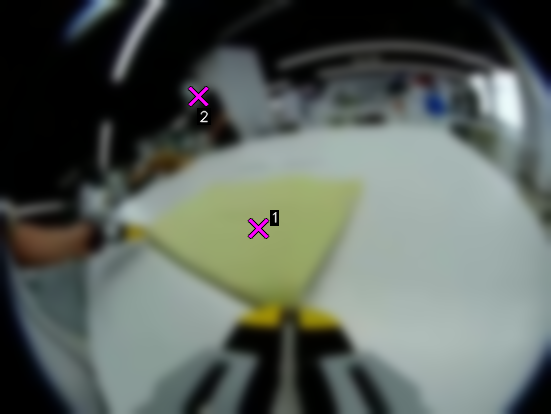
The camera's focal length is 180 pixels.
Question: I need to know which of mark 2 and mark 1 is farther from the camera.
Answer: mark 2

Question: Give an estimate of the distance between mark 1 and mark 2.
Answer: about 1835 mm

